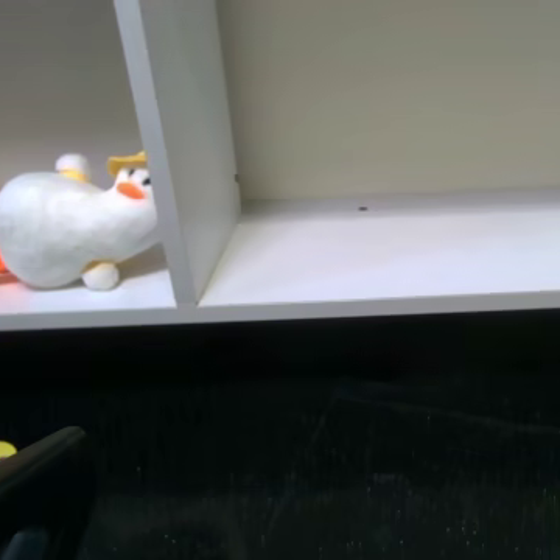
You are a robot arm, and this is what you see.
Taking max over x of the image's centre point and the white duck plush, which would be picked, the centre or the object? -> The centre.
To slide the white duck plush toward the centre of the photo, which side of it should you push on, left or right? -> Left.
